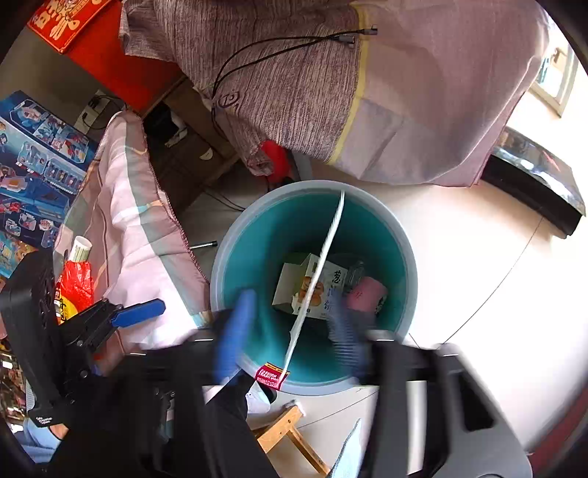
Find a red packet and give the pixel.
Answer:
(75, 285)

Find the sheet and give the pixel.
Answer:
[315, 279]

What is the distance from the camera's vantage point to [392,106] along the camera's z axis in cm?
26.1

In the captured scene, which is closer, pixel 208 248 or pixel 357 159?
pixel 357 159

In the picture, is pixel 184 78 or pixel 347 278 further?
pixel 184 78

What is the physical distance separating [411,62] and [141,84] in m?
0.661

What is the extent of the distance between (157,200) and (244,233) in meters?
0.158

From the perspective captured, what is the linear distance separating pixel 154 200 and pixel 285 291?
256 millimetres

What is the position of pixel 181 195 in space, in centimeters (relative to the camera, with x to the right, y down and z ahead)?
(-38.6, -14.6, 72.6)

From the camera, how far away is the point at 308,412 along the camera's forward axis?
20.83 inches

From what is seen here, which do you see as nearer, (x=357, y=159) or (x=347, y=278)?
(x=357, y=159)

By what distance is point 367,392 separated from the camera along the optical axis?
49.5 centimetres

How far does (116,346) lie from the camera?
0.230 m

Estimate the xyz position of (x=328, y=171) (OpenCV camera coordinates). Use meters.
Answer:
(0.111, -0.193, 0.638)

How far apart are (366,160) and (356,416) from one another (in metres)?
0.656

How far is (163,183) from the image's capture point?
2.145ft

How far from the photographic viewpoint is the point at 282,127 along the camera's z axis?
27.2 centimetres

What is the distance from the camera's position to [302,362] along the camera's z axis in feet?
0.848

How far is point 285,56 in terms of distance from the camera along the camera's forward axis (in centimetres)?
26.9
